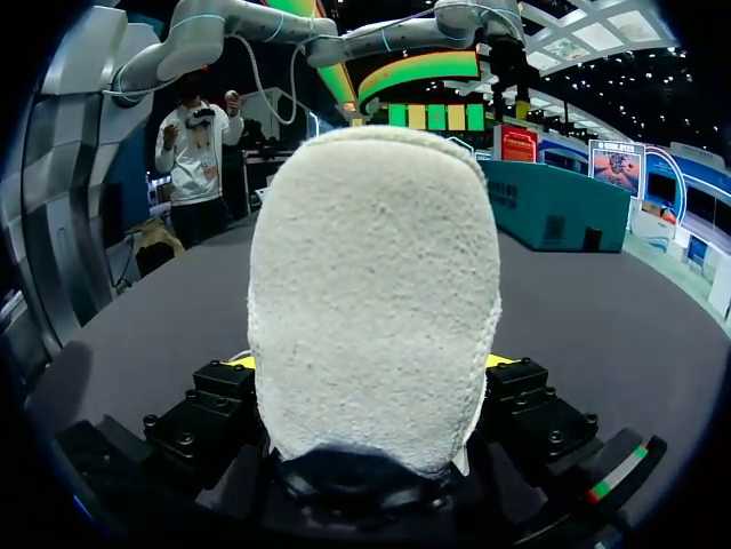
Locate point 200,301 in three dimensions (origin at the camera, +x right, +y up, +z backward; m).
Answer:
(-0.180, -0.041, -0.209)

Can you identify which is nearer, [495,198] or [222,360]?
[222,360]

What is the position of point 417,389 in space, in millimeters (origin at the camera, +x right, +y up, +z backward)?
(11, -30, -51)

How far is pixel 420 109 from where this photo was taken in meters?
5.584

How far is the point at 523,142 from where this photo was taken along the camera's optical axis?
213.00 inches

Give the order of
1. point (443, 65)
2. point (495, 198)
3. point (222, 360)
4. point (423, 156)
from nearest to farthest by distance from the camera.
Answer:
point (423, 156), point (222, 360), point (495, 198), point (443, 65)

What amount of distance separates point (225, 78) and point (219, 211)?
497.8 centimetres

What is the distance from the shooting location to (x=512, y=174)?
37.9cm

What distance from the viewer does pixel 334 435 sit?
0.050 meters

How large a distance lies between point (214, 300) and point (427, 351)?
0.239m

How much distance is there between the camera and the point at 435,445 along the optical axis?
4.9cm

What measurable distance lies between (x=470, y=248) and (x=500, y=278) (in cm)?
24.4

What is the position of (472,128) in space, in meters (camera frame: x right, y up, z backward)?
(2.873, 3.793, -5.667)

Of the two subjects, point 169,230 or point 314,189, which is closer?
point 314,189

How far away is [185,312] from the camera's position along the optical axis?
0.614 feet

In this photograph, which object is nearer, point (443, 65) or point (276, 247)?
point (276, 247)

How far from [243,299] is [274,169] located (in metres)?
2.311

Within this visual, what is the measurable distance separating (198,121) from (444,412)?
1.495 m

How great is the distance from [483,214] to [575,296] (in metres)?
0.252

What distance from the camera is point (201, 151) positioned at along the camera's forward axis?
0.972m

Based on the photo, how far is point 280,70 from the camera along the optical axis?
12.515 ft

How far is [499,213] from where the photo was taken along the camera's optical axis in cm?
44.6

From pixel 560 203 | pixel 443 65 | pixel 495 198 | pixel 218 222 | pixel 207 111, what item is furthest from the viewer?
pixel 443 65
